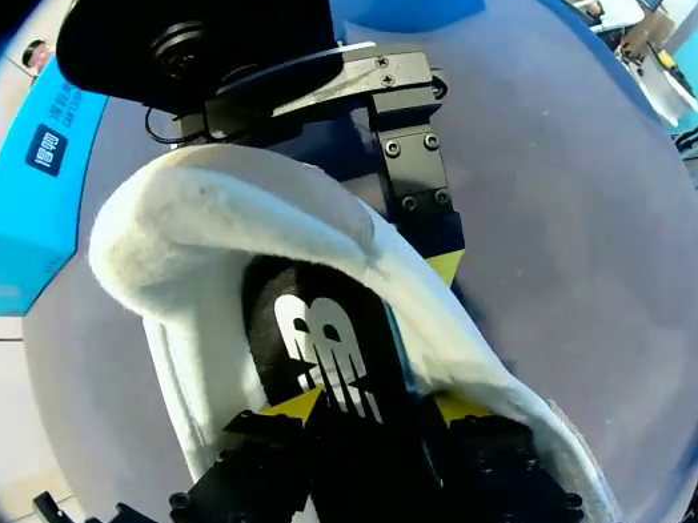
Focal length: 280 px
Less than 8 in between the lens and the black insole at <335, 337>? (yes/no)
Yes.
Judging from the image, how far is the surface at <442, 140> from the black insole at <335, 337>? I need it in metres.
0.127
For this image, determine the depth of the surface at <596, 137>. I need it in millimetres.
137
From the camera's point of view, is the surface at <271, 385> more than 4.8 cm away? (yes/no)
Yes.
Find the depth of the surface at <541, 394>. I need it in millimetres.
118
